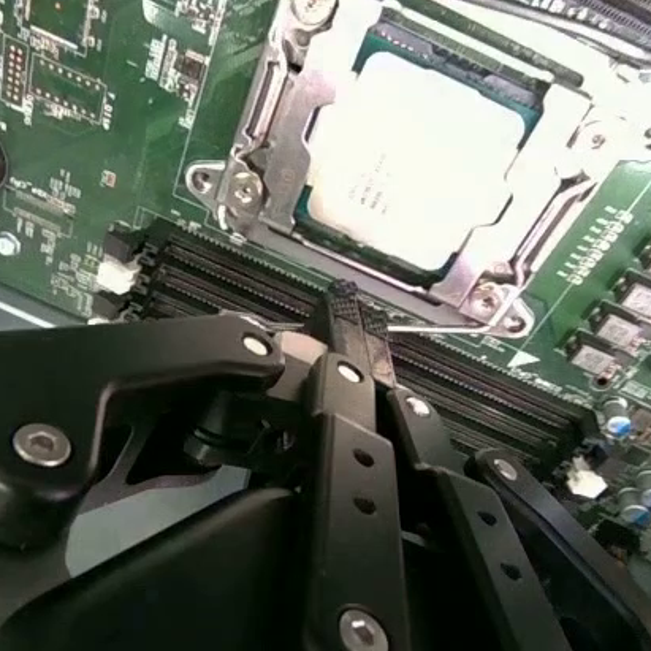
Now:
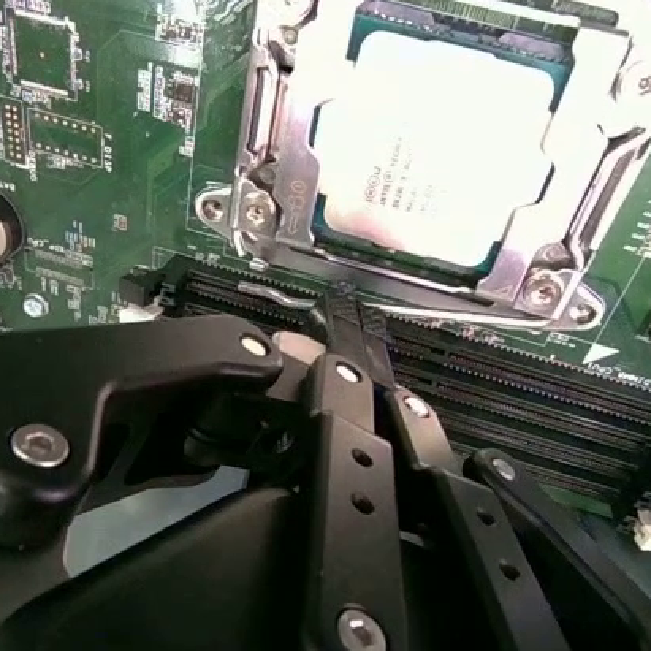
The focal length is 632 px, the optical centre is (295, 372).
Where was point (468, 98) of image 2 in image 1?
[450, 125]
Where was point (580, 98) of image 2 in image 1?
[543, 142]
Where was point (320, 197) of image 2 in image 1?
[306, 187]
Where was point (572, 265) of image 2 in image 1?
[513, 281]
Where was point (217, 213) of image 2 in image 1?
[205, 185]
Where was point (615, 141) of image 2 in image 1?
[565, 183]
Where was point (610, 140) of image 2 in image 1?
[562, 181]
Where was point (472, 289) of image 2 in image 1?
[426, 290]
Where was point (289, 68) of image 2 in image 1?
[297, 68]
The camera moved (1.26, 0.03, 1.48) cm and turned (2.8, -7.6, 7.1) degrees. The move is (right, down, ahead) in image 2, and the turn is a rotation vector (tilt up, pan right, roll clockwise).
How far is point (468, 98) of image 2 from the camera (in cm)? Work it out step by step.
Same point in image 1: (450, 125)
Lens distortion: small
Corrected for the turn = (450, 125) rotated by (-2.8, 7.6, -7.1) degrees = (507, 128)
Parallax in x = 507 - 468 = 39 px
Pixels from centre = 507 - 295 = 212 px
Depth = (focal length * move right - pixels from centre * move ahead) / parallax = (632 * 1.26 - 212 * 1.48) / 39 = (796.32 - 313.76) / 39 = 482.56 / 39 = 12.4 cm
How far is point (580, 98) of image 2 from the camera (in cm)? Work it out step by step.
Same point in image 1: (543, 142)
Lens distortion: small
Corrected for the turn = (543, 142) rotated by (-2.8, 7.6, -7.1) degrees = (609, 129)
Parallax in y = 129 - 98 = 31 px
Pixels from centre = 129 - 372 = -243 px
Depth = (focal length * move down - pixels from centre * move ahead) / parallax = (632 * 0.03 - (-243) * 1.48) / 31 = (18.96 - (-359.64)) / 31 = 378.6 / 31 = 12.2 cm
